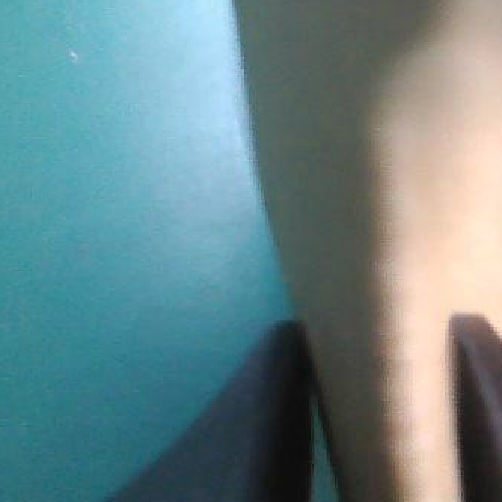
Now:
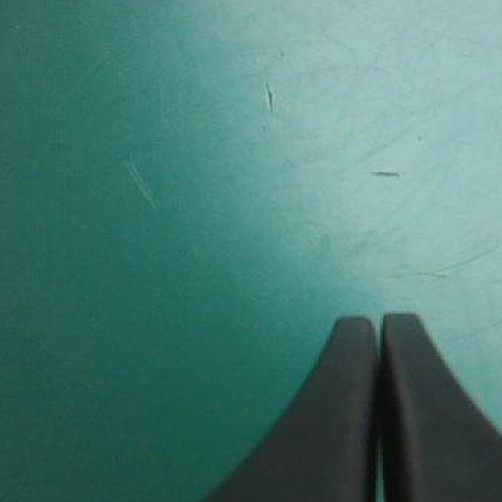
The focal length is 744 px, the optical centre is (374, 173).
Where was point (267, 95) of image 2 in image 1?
out of view
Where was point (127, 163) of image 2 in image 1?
out of view
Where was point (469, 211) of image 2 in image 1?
out of view
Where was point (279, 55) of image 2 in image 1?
out of view
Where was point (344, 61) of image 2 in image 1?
out of view
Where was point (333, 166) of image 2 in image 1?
out of view
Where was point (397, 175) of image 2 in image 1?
out of view
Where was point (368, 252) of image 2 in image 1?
out of view
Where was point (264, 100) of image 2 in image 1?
out of view
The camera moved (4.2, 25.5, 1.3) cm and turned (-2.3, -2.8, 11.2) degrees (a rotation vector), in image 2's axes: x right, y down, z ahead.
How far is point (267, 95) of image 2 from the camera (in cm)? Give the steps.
In image 1: out of view, so can't triangulate
Depth by eye ≈ 26.4 cm
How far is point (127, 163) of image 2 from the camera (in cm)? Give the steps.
In image 1: out of view, so can't triangulate
Depth by eye ≈ 25.6 cm
